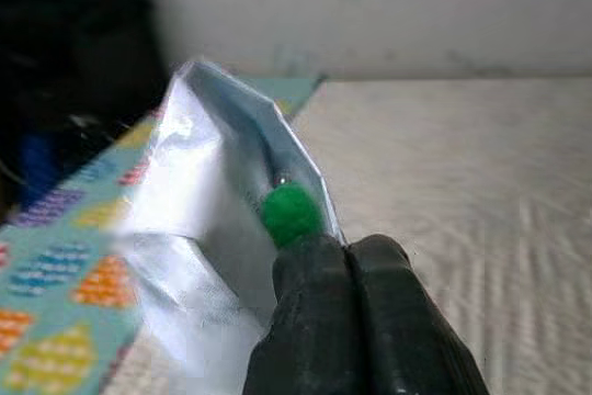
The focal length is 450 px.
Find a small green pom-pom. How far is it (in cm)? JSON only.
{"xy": [291, 215], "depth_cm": 11.9}
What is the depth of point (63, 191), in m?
0.992
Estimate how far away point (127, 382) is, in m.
0.573
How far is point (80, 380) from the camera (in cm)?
58.2
